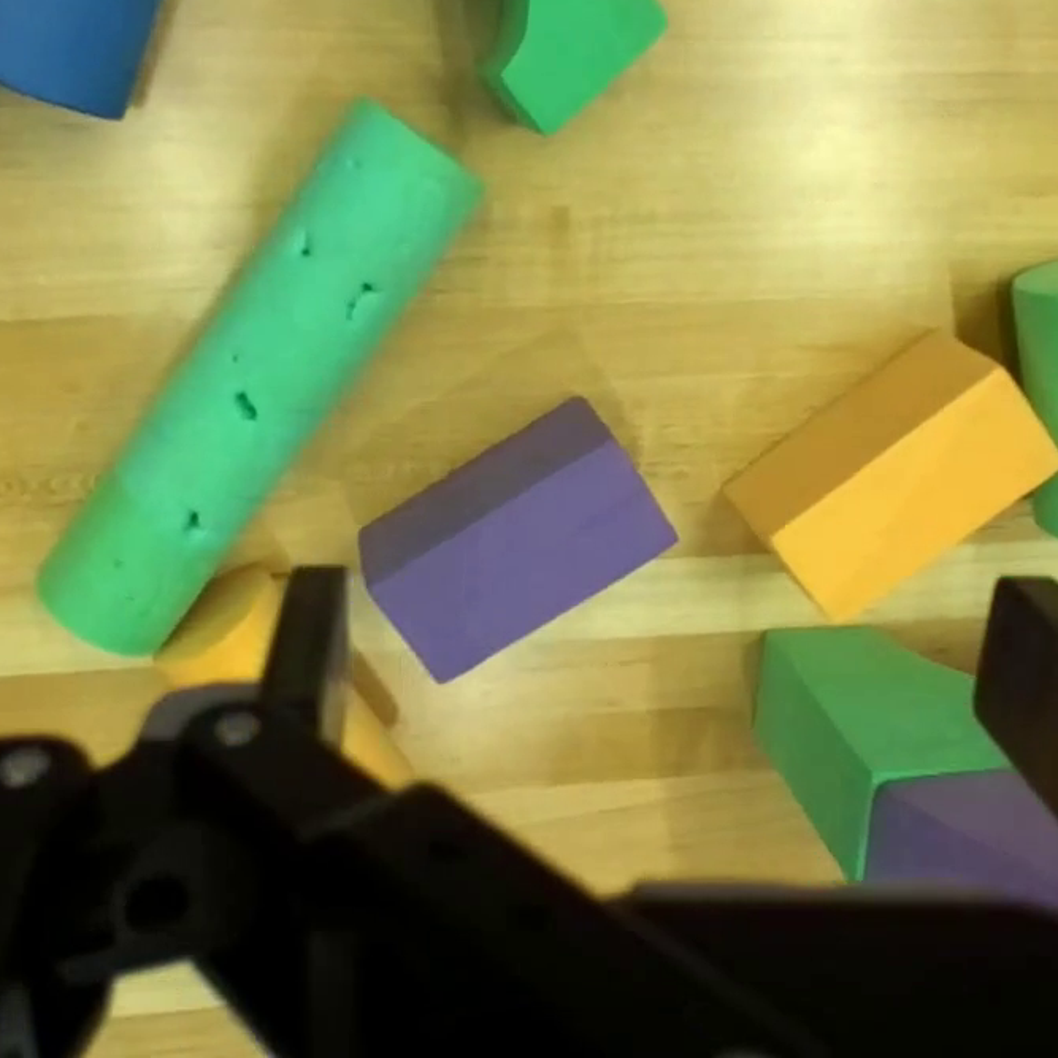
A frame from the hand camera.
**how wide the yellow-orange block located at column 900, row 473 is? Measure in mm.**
50

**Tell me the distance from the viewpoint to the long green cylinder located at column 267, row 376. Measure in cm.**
27.5

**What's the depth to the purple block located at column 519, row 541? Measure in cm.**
29.5

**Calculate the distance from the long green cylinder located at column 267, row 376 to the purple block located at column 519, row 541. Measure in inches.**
3.0

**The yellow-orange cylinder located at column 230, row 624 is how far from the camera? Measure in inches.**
11.9

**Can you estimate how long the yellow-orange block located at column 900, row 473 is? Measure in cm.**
7.4

